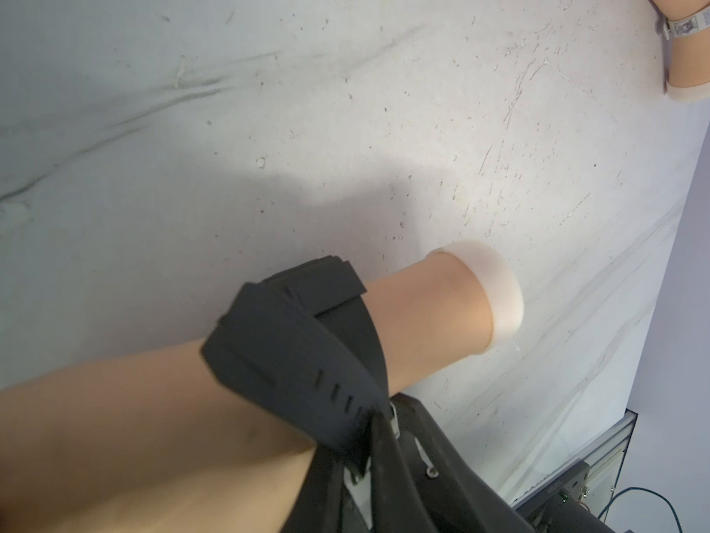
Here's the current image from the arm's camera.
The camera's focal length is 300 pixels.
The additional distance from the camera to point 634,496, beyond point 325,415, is 50 centimeters.
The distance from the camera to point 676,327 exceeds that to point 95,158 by 40 centimeters.
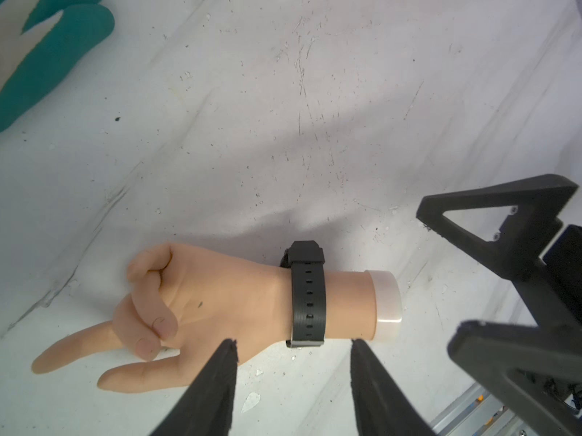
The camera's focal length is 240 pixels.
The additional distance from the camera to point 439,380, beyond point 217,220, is 5 centimeters.
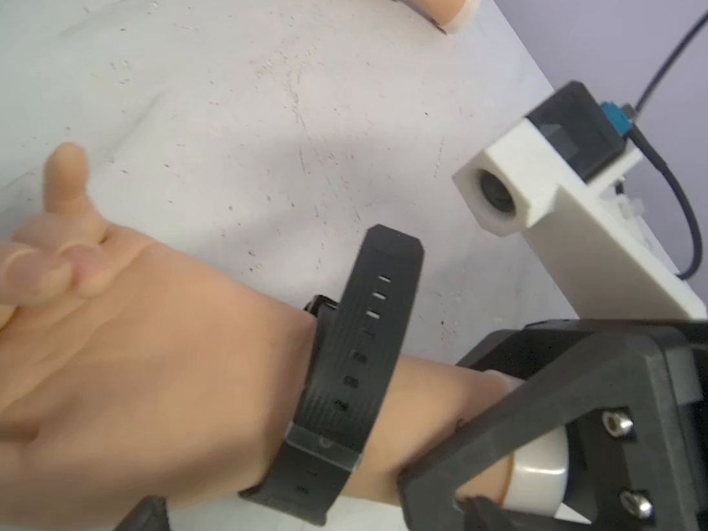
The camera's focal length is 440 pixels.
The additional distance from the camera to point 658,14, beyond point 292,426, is 47 centimeters.
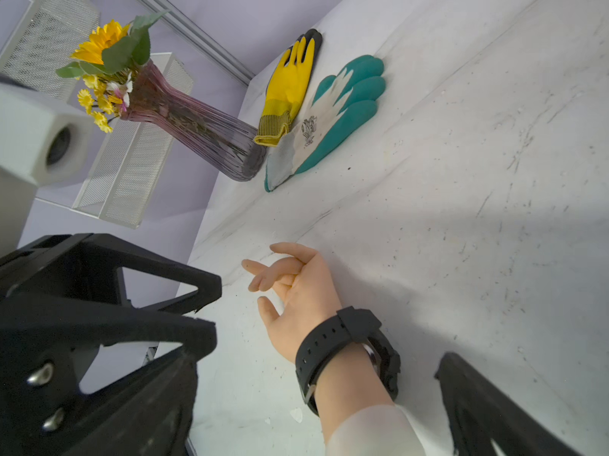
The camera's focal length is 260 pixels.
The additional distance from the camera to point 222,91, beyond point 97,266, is 57 centimeters.
